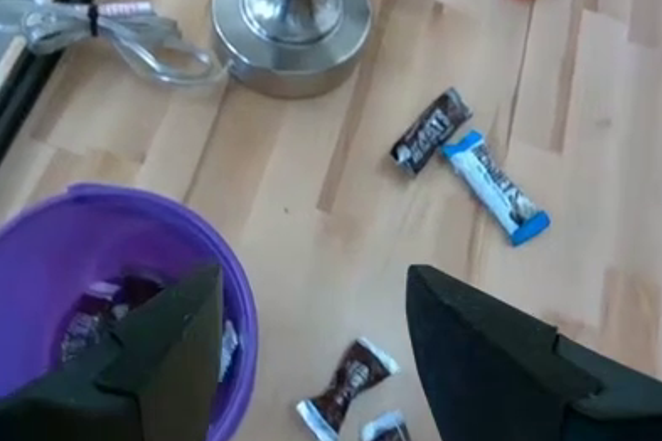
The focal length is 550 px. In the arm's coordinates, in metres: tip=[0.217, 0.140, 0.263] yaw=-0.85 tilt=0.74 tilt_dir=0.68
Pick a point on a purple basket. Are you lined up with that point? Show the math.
Purple basket: at (86, 324)
Spot straight below the gripper: (270, 377)
Error right in the picture ≈ -0.117 m
Error up in the picture ≈ 0.030 m
Picture right, in the arm's axes = (cos(yaw), sin(yaw)) = (cos(-0.85), sin(-0.85)) = (0.660, -0.751)
Picture up, in the arm's axes = (-sin(yaw), cos(yaw)) = (0.751, 0.660)
Move = error right · picture right + error up · picture up = -0.117 · (0.660, -0.751) + 0.030 · (0.751, 0.660) = (-0.055, 0.108) m
Goal = tip + move = (0.217, 0.140) + (-0.055, 0.108) = (0.162, 0.248) m
Length of the move = √((-0.055)² + 0.108²) = 0.121 m
Lined up (within 0.02 m)? 0.121 ≥ 0.02, so no
